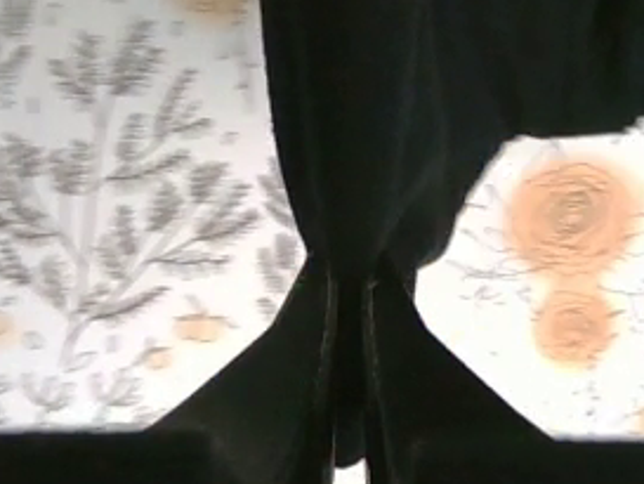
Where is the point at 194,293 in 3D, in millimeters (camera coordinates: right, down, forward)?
(-42, 17, 312)

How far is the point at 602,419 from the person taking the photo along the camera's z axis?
13.35 inches

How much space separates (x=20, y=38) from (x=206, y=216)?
0.257 ft

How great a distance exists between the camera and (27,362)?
32.2 centimetres

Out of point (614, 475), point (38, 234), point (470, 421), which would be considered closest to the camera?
point (614, 475)

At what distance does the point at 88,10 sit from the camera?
0.272 metres

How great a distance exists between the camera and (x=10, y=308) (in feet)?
1.027

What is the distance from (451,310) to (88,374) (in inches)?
4.94

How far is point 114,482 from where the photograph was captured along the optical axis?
1.35 inches

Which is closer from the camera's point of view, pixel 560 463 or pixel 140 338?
pixel 560 463

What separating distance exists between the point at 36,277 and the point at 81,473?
0.940 ft

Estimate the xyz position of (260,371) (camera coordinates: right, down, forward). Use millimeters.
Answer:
(-6, 13, 98)

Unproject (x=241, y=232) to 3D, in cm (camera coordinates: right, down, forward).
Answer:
(-2.6, -0.3, 30.4)

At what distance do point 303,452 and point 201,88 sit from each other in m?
0.216

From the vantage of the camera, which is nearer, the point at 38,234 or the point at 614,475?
the point at 614,475

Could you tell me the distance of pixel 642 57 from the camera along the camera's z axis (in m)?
0.272

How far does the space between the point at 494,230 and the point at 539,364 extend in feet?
0.182

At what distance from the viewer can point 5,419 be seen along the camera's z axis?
1.088ft

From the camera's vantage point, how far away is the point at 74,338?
1.045 ft

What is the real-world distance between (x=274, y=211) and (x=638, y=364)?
141 millimetres

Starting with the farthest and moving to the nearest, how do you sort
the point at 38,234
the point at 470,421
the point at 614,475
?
the point at 38,234 > the point at 470,421 > the point at 614,475

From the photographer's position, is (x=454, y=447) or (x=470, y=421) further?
(x=470, y=421)

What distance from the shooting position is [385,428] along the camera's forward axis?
0.276 ft
